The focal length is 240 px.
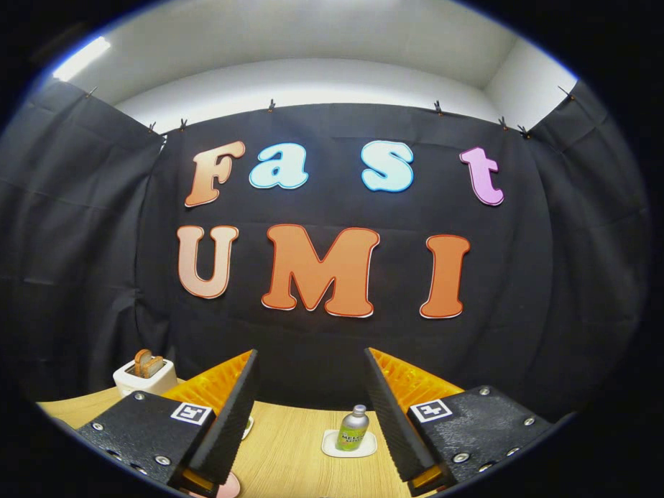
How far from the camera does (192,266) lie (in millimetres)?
808

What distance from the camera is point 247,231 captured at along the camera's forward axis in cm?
80.7

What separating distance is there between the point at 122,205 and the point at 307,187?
84.2 cm

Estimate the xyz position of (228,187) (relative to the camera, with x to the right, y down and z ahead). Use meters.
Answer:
(-0.412, -0.290, 0.853)

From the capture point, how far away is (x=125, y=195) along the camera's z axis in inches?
28.76

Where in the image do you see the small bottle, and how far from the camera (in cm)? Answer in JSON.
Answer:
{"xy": [353, 427], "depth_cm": 35.3}

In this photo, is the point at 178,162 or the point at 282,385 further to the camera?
the point at 178,162

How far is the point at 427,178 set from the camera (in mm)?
756

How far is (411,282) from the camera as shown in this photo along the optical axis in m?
0.712

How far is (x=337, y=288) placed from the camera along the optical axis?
733 mm

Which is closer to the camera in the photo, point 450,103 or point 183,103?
point 450,103

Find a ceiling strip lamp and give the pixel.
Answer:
(81, 58)

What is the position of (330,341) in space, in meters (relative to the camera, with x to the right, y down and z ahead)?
(0.001, 0.344, 0.710)

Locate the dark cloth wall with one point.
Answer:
(62, 261)

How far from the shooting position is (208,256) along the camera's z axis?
813mm

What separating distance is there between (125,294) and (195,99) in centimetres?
135.6

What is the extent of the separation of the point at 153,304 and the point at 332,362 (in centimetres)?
79.3

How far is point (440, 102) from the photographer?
0.831m

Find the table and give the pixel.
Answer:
(292, 448)

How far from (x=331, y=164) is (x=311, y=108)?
15.36 inches

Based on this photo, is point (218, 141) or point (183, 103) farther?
point (183, 103)
